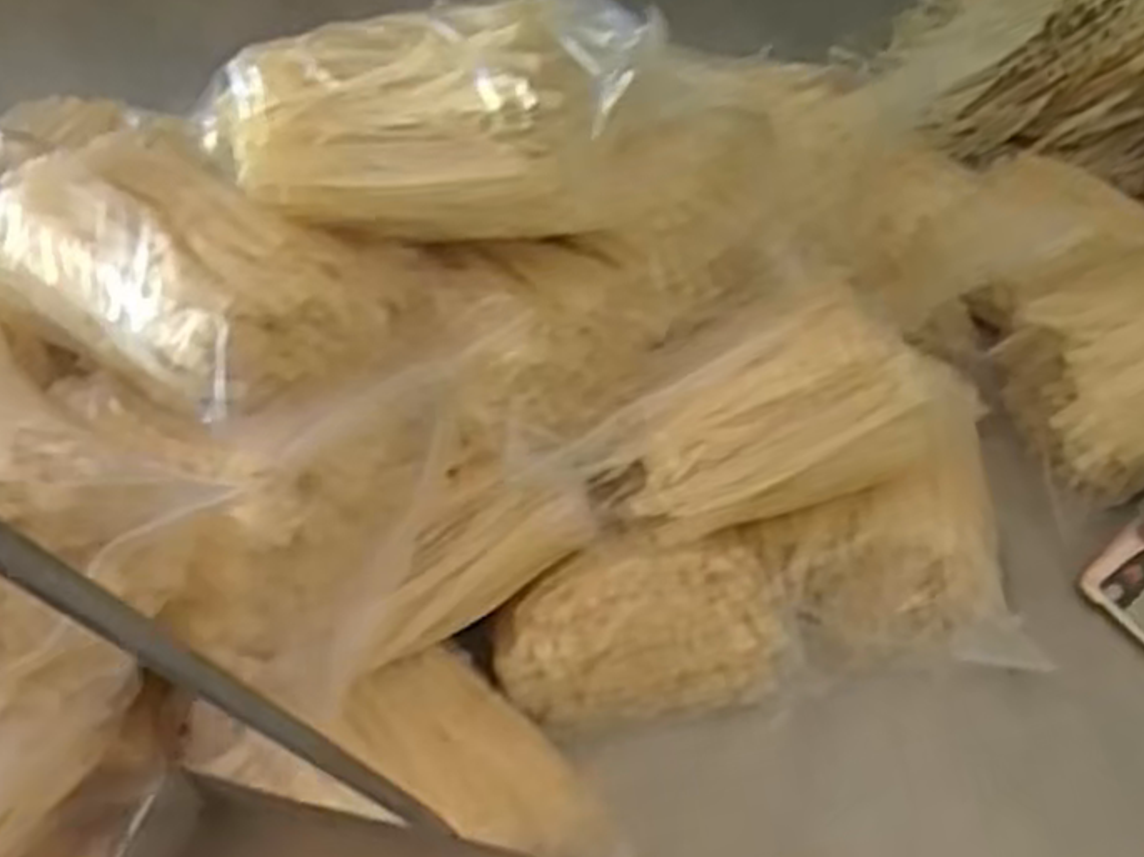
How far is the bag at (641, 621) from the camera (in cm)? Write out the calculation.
Edges: (491, 652), (785, 609)
True size ≈ 35.3 cm
Size in the image = √((785 - 491)² + (652 - 609)²) = 297 px
Focal length ≈ 1220 px
Distance = focal length · true size / size in the image = 1220 · 35.3 / 297 = 145.0 cm
